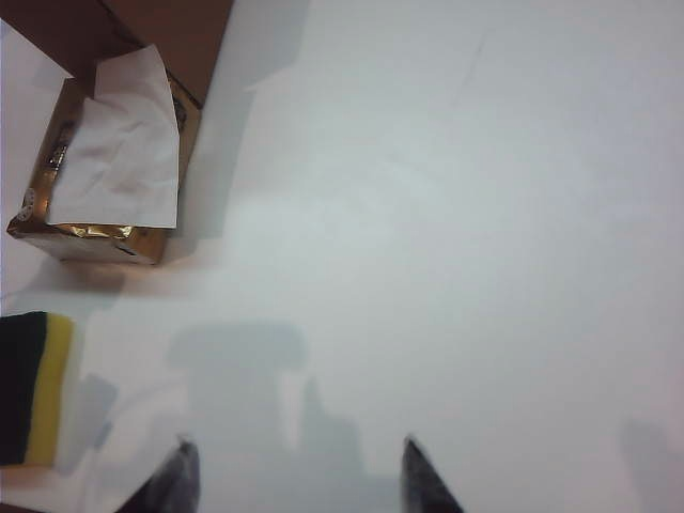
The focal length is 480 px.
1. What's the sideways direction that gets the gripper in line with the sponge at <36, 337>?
Left.
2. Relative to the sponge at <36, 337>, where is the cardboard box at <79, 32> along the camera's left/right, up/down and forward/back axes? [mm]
Right 33 millimetres, up 214 millimetres, back 5 millimetres.
